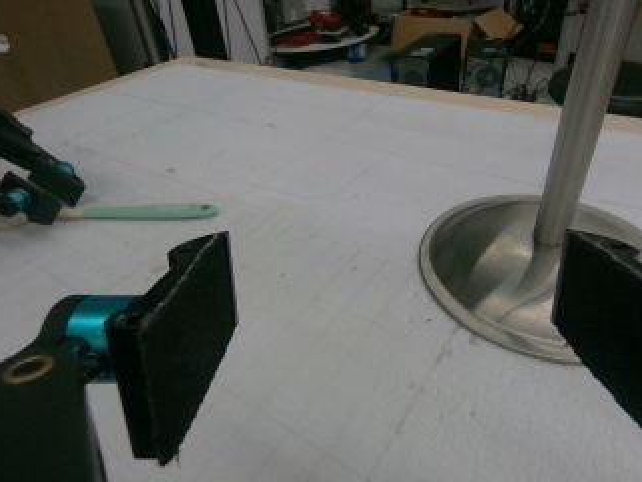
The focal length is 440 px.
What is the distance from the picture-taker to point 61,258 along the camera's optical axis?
0.311 metres

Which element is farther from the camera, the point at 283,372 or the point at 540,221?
the point at 540,221

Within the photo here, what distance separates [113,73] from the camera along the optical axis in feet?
6.635

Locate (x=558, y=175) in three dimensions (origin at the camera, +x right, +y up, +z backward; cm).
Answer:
(12.2, 3.3, -21.5)

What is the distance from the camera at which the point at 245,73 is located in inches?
24.98

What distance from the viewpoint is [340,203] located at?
1.076 ft

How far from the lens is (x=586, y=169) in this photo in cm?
20.9

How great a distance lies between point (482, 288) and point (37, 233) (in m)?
0.321

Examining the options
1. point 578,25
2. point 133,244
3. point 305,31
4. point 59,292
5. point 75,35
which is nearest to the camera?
point 59,292

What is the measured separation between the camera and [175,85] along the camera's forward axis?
0.622 metres

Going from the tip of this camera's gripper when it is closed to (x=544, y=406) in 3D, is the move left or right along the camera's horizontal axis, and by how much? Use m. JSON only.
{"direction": "right", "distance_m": 0.081}

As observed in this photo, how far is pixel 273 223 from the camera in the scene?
0.316m

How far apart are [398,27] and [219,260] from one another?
2930 mm

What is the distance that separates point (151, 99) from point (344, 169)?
337 millimetres

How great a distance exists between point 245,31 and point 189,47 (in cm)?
109.9

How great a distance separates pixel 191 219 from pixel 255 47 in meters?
2.585

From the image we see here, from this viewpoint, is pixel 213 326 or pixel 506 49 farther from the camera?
pixel 506 49

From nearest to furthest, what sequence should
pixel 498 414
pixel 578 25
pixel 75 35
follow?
pixel 498 414 → pixel 578 25 → pixel 75 35

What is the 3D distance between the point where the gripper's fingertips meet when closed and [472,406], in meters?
0.112

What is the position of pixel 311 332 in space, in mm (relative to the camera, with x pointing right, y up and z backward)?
(-4, -48, -231)

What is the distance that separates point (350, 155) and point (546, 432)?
276 millimetres

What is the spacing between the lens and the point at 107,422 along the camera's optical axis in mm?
203

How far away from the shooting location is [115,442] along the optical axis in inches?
7.65

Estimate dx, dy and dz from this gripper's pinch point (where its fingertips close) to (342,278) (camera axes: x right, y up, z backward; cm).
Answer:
(-0.3, -1.6, -15.1)

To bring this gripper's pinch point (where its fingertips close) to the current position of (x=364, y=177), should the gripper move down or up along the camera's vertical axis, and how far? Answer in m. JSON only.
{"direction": "up", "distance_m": 0.058}

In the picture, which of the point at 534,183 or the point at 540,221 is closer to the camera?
the point at 540,221

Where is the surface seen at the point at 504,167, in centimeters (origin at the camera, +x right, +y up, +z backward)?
(15.0, 6.0, -34.6)
